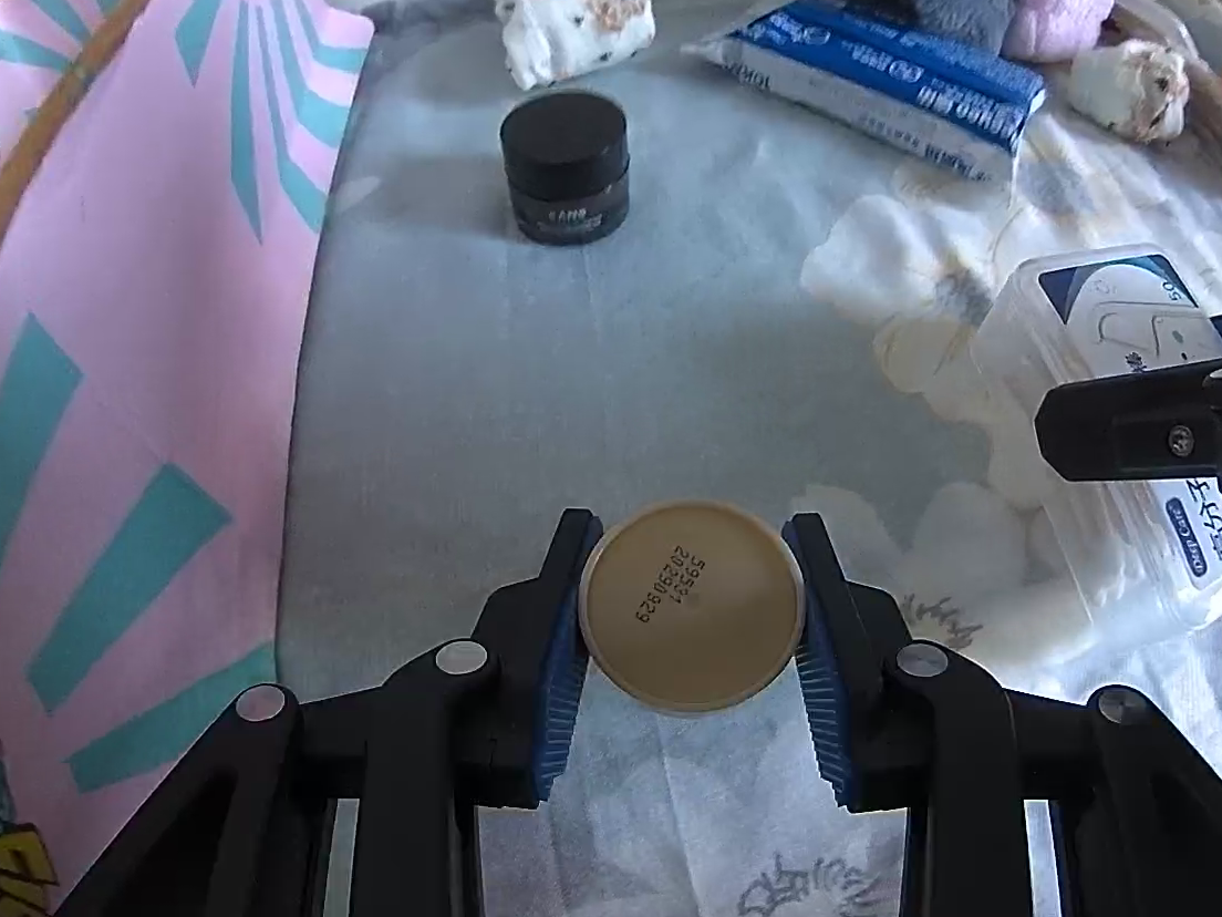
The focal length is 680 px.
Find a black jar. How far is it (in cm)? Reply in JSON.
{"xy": [568, 162], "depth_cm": 17.4}
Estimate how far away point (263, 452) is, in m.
0.135
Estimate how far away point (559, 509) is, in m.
0.142
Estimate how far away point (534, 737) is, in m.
0.072
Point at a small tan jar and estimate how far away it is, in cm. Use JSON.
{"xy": [690, 605], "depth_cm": 9.7}
